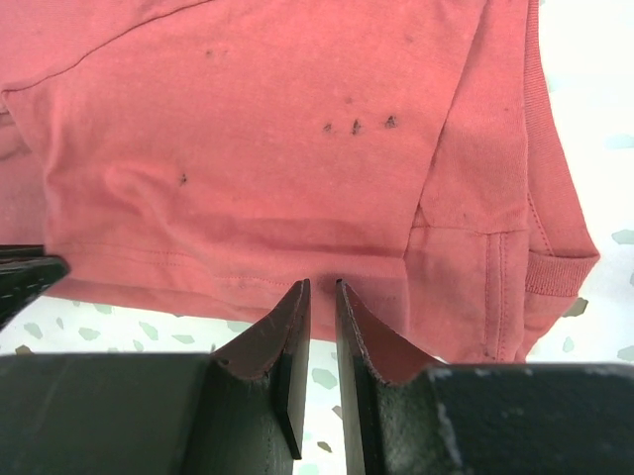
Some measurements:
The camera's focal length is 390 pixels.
> The shirt located at (249,119) sideways from the fingers: how far? Tell me briefly.
Should be 34 mm left.
